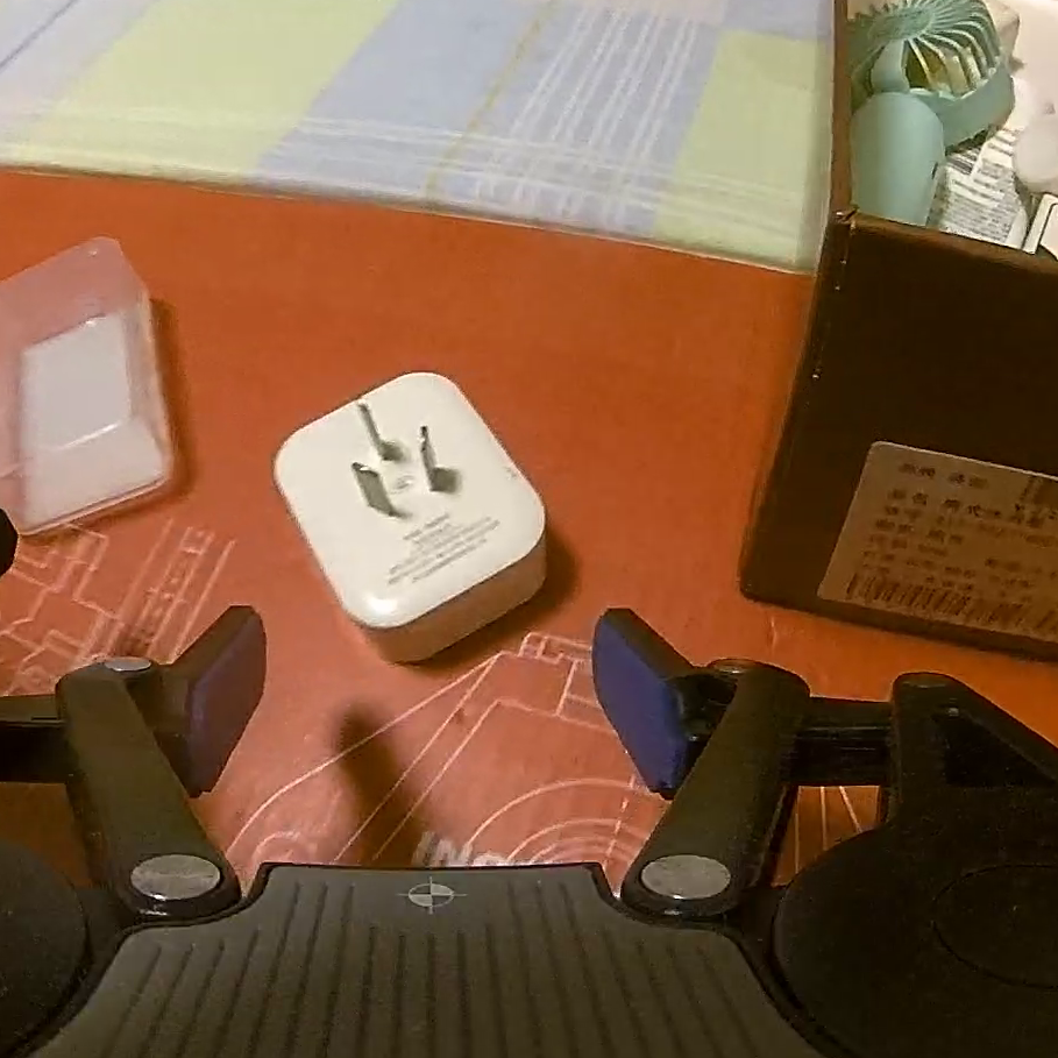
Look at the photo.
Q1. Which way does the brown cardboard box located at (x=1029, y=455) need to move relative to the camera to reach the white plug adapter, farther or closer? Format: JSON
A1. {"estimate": "farther"}

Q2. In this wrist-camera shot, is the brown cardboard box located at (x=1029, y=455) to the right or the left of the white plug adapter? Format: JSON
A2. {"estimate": "right"}

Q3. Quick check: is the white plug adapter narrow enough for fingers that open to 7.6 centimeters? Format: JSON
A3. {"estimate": true}

